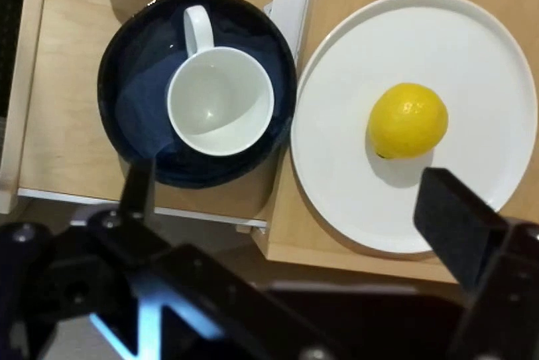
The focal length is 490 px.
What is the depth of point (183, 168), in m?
0.469
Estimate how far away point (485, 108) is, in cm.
50.3
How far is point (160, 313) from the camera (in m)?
0.093
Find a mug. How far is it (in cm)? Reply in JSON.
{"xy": [219, 101], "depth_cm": 47.4}
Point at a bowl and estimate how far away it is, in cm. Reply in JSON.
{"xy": [140, 94], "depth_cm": 49.9}
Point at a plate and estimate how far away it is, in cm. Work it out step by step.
Location: (481, 55)
Endpoints: (301, 184), (524, 54)
Span in pixels = √((524 − 301)² + (184 − 54)²) = 258 px
Actual span ≈ 25.9 cm
Depth = focal length × actual span / span in pixels = 490 × 25.9 / 258 = 49.2 cm
